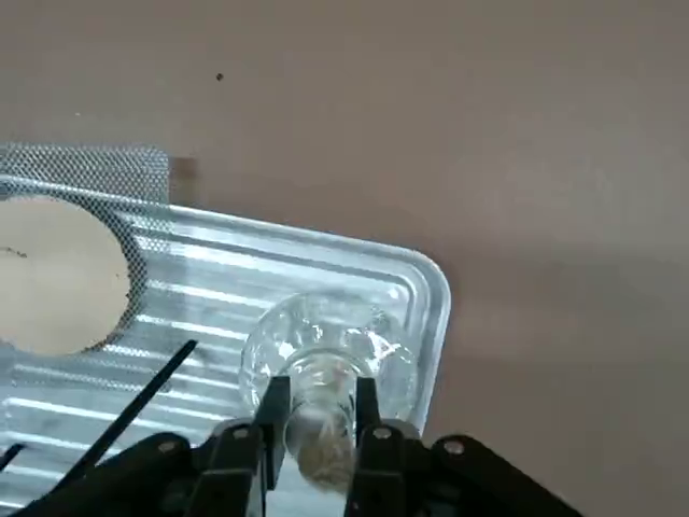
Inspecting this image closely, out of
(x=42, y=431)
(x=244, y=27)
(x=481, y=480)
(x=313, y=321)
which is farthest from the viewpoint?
(x=42, y=431)

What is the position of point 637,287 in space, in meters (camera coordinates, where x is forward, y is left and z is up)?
(0.226, -0.159, -0.012)

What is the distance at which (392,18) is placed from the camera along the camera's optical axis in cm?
20.8

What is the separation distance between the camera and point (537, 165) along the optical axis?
0.713 feet

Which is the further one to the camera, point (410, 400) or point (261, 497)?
point (410, 400)

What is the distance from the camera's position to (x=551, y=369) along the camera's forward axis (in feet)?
0.762

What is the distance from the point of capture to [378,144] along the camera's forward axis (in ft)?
0.710

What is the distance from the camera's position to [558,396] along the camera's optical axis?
235mm

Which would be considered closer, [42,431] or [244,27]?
[244,27]

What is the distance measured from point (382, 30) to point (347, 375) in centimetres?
16.8

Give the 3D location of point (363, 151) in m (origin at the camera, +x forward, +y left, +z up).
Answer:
(0.217, -0.009, 0.059)

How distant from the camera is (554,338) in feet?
0.754

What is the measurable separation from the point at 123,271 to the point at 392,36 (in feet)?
0.598

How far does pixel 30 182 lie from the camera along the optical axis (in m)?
0.209

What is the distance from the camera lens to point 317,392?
148mm

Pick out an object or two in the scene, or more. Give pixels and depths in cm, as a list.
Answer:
- alcohol lamp [324,361]: 16.7 cm

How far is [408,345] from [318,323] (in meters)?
0.063

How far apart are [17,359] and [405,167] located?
0.235 m
